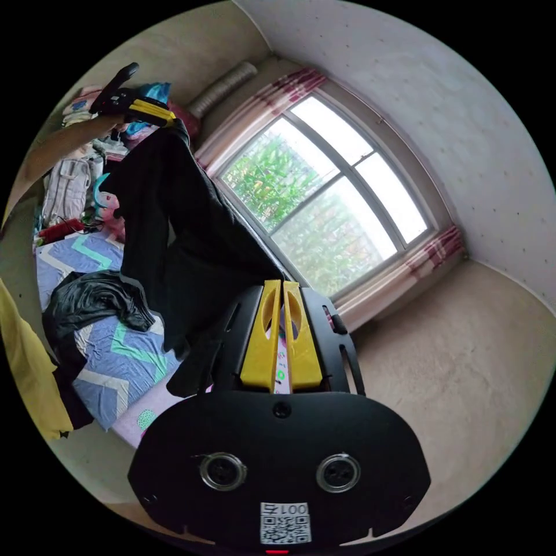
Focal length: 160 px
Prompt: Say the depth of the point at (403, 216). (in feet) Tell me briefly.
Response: About 4.8ft.

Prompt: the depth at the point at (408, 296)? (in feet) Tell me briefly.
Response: Somewhere near 5.5ft.

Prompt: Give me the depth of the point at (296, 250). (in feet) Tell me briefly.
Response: About 6.7ft from the camera.

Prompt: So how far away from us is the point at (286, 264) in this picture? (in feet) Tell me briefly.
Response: 6.6ft.

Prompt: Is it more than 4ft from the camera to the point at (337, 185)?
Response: yes

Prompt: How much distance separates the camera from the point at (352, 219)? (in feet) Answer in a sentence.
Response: I'd say 5.7ft.

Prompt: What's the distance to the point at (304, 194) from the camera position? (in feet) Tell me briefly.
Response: Approximately 5.9ft.

